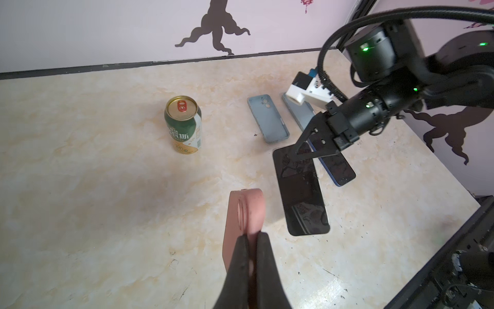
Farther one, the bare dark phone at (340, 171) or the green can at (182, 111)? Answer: the bare dark phone
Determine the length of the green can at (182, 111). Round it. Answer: 11 cm
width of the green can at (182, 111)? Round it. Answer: 6 cm
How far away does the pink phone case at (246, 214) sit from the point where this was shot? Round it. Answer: 10 cm
